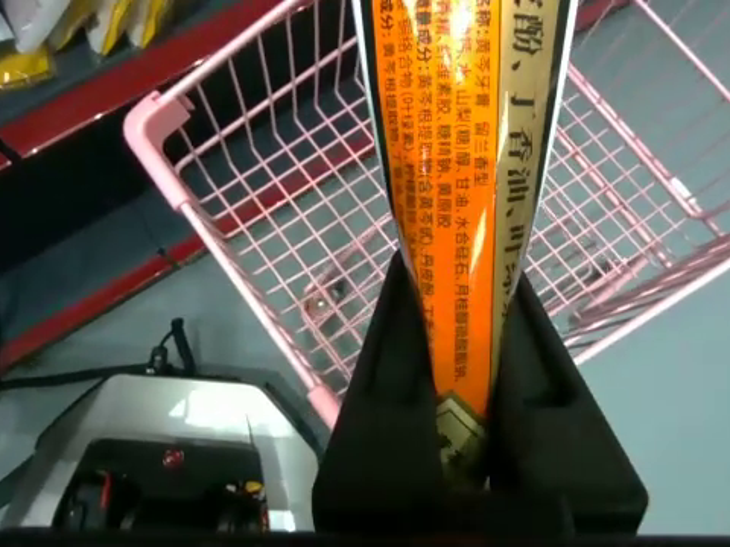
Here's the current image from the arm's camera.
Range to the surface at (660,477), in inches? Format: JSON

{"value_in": 37.6}

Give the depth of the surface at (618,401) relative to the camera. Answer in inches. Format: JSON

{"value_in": 38.4}

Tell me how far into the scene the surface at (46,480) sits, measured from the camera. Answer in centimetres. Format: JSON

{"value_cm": 78.9}

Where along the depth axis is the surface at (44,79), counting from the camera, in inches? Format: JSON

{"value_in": 24.7}

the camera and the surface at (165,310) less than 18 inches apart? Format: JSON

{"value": false}

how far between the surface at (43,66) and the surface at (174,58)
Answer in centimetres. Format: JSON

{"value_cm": 14.4}

